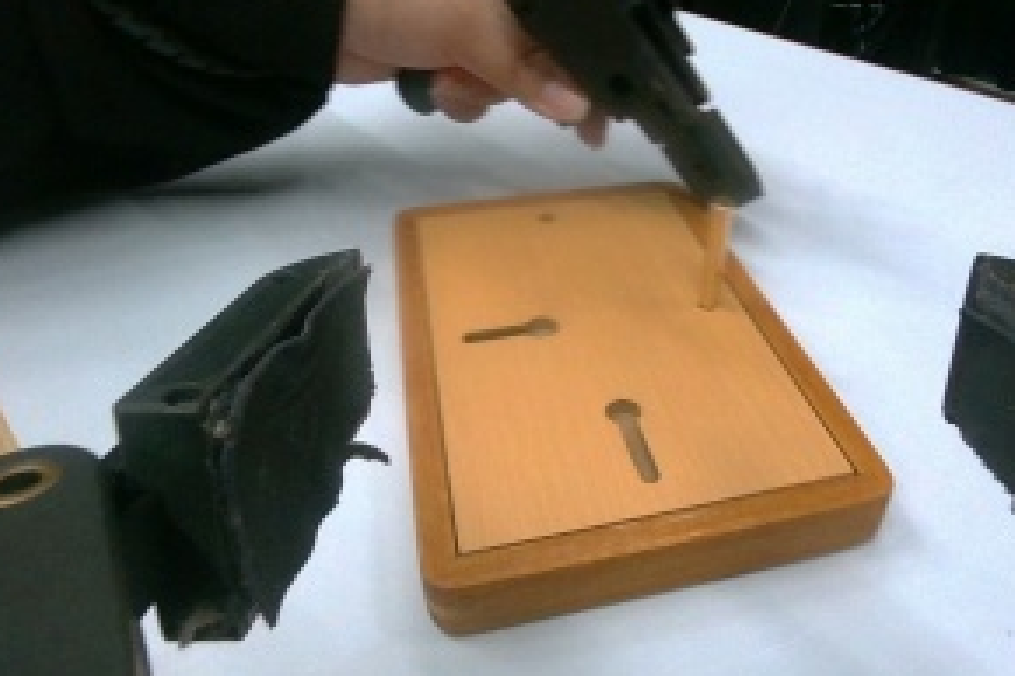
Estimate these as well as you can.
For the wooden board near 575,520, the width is 121 mm.
